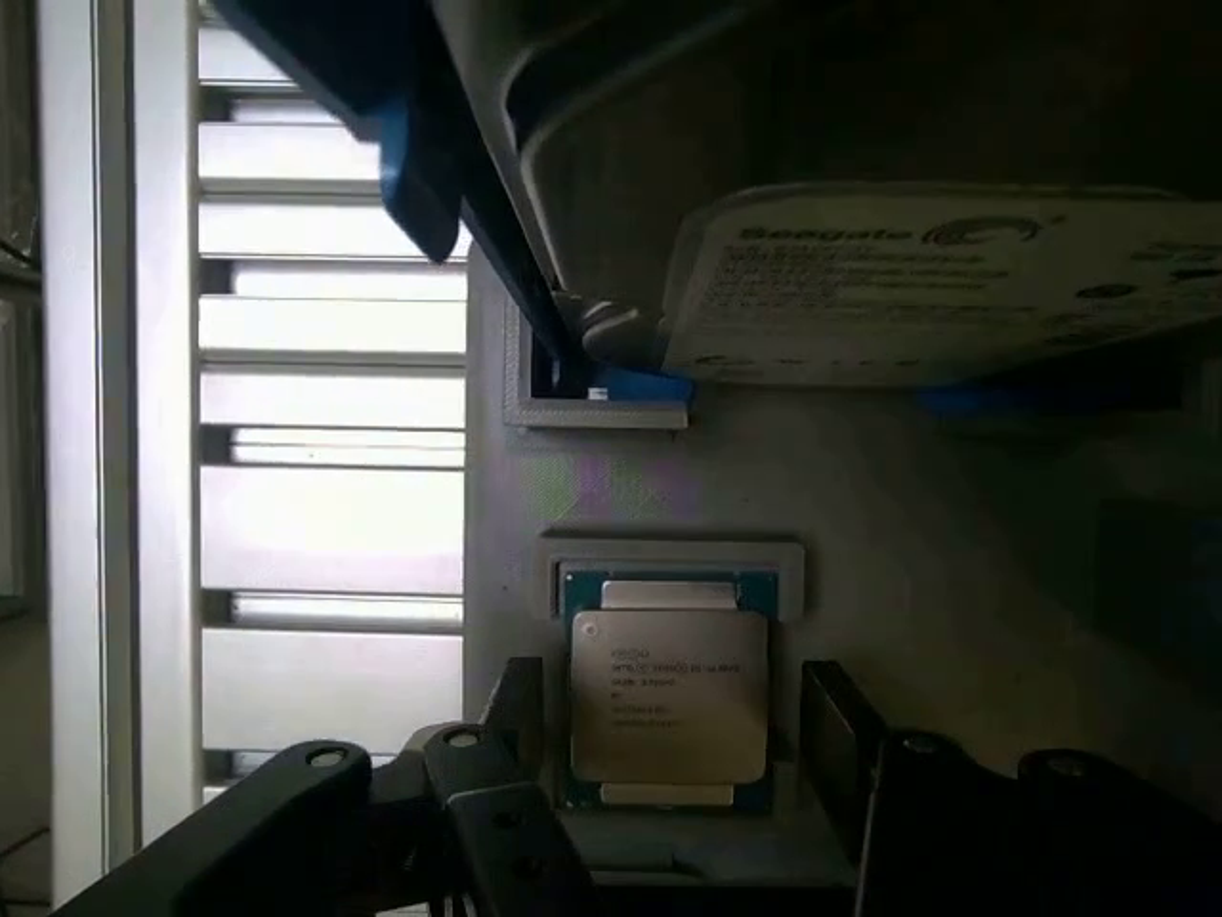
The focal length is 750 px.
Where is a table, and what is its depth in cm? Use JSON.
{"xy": [325, 514], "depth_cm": 18.0}
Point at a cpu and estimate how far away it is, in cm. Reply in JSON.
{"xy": [667, 692], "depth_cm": 15.9}
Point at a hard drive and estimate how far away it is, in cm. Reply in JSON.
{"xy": [934, 268], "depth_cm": 6.7}
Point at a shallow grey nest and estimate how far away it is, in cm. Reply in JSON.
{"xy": [667, 556], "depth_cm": 16.1}
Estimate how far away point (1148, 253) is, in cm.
6.0
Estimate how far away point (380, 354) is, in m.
0.18
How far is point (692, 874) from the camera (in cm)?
17.4
